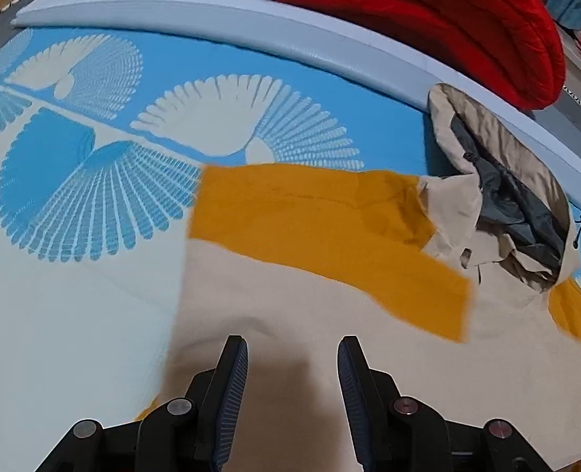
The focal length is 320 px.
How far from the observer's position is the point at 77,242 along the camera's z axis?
24.0 centimetres

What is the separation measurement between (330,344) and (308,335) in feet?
0.06

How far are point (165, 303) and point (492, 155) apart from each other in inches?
15.79

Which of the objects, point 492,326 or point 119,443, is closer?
point 119,443

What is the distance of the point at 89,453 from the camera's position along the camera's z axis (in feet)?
0.18

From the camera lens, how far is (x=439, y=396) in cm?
22.6

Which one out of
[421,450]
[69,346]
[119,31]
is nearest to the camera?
[421,450]

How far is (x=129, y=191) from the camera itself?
10.59 inches

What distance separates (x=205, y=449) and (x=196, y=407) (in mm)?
15

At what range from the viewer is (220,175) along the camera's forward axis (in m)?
0.28

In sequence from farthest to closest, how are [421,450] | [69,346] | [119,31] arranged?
1. [119,31]
2. [69,346]
3. [421,450]

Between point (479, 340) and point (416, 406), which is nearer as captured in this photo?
point (416, 406)

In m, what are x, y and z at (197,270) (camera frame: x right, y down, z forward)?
(-0.070, 0.025, 0.238)

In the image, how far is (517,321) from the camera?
276mm

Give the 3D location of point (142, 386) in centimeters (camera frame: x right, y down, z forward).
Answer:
(-11.6, 11.4, 21.2)

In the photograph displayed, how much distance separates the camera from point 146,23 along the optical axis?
373mm

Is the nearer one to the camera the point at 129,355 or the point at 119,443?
the point at 119,443

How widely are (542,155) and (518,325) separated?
1.196ft

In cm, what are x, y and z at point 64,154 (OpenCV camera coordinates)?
(-23.6, -9.1, 27.2)

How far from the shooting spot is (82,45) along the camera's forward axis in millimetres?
355

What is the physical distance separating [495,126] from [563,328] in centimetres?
27.6

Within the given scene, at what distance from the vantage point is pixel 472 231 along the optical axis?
0.27 m

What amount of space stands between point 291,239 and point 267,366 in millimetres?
95
